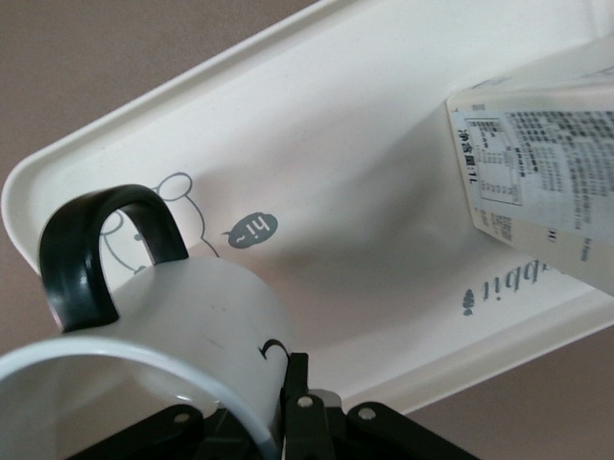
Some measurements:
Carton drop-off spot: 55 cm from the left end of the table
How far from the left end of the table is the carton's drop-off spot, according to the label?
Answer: The label puts the carton's drop-off spot 55 cm from the left end of the table.
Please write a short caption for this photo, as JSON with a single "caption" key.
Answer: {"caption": "A mug and a printed carton with a pale cartoon tray"}
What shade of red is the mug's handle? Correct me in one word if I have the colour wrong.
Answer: Black
Tell me which of the milk near 547,163 and the tray near 335,143 is more distant from the lens. Return JSON.
Answer: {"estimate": "tray"}
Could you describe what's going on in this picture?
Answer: A white mug is at the lower left, right by the black gripper at the bottom edge. Behind it, a pale tray with a simple cartoon drawing and some printed words rests on a brownish surface. A carton covered in printed text is at the right side.
How far does the spot at 537,316 lie from the point of view of this shot? Report lengths in cm. Return JSON.
Answer: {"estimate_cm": 22.4}
